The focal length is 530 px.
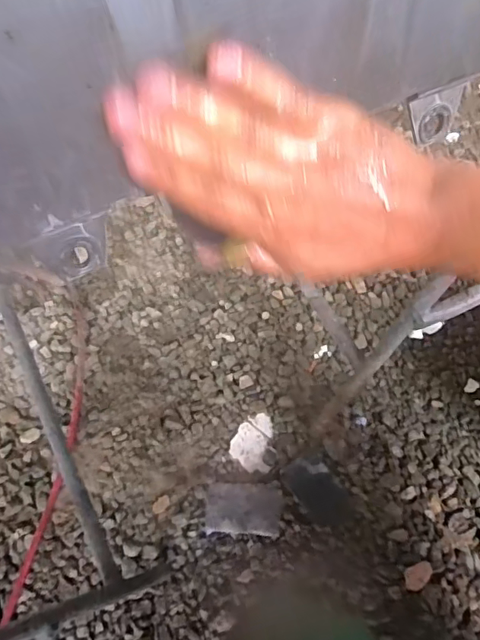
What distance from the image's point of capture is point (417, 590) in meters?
0.775

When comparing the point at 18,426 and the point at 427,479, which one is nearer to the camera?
the point at 427,479

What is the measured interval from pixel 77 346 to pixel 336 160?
85.3cm

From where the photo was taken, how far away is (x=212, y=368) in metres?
0.976

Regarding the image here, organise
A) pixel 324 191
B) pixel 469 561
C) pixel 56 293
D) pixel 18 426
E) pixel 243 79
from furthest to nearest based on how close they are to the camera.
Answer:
pixel 56 293
pixel 18 426
pixel 469 561
pixel 324 191
pixel 243 79

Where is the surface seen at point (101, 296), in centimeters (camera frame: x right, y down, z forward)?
(-27.9, -5.2, 108.6)

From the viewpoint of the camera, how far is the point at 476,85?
4.040 ft

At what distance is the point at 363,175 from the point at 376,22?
8.0 cm

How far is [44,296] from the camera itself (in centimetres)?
111.5

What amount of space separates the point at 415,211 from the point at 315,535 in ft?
2.203

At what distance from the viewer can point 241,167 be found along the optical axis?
259 millimetres

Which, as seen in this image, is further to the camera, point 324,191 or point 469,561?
point 469,561

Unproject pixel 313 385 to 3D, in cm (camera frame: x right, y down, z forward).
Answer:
(13.1, 11.3, 95.0)

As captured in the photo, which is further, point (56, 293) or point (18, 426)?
point (56, 293)

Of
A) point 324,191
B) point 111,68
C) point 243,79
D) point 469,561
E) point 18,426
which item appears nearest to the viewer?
point 111,68

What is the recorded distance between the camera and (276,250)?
0.288 m

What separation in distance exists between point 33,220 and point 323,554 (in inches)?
28.39

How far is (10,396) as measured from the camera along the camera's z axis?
1.004 meters

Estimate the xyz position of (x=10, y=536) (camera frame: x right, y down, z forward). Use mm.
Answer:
(-360, 336, 878)

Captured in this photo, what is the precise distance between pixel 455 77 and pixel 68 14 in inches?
9.44

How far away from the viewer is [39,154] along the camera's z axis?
238 millimetres

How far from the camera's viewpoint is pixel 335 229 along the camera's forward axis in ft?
0.915

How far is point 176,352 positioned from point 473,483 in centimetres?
54.3
